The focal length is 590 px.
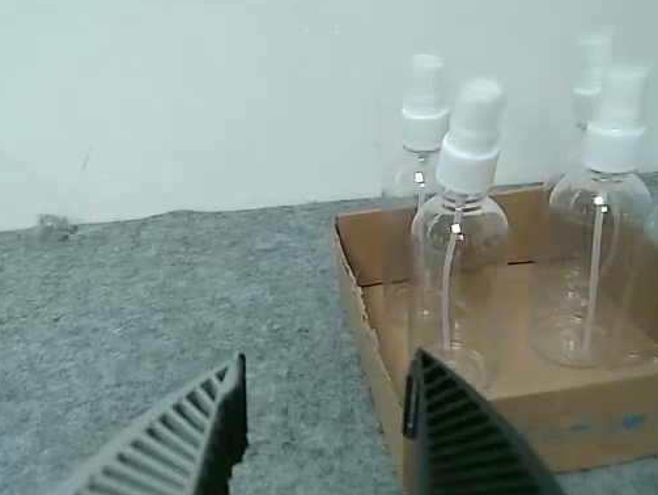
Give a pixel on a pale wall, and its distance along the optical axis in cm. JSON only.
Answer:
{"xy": [153, 70], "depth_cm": 44.8}

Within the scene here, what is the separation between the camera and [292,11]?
426 millimetres

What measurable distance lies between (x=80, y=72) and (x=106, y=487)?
1.414 feet

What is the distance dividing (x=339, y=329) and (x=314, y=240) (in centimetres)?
11.0

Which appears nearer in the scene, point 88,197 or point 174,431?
point 174,431

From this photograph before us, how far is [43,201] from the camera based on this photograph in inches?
20.20

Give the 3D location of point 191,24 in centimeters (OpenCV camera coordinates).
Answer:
(-9.9, -16.0, 43.0)

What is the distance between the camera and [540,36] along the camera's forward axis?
0.43 m

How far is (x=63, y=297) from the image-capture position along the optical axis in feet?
1.43

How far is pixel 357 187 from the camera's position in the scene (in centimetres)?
51.9

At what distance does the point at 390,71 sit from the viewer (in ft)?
1.48

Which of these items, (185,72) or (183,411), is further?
(185,72)

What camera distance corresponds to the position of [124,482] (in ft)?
0.28

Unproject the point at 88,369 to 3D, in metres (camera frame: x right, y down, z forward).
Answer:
(-0.155, 0.079, 0.373)

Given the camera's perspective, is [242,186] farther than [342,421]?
Yes

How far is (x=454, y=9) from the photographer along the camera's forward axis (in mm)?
425

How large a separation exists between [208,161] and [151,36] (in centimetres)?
10.6

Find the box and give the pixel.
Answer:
[505,402]

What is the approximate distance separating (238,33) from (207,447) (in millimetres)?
391
